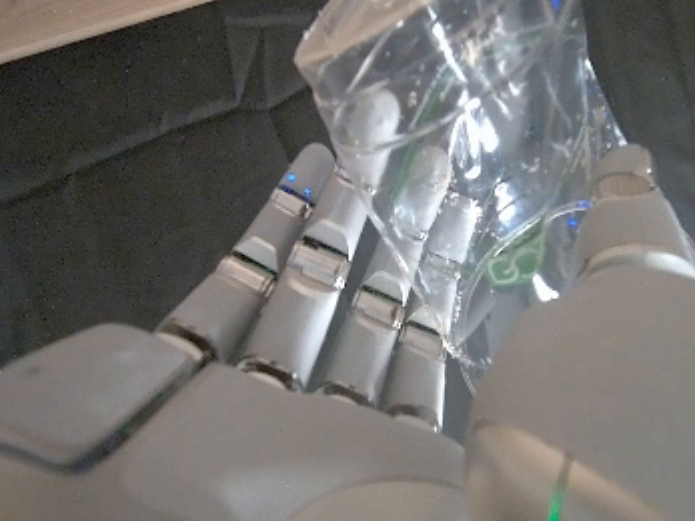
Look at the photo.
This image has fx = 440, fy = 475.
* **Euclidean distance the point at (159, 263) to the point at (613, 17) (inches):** 24
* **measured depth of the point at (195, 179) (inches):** 21
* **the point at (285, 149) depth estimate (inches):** 21
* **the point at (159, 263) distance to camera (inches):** 21
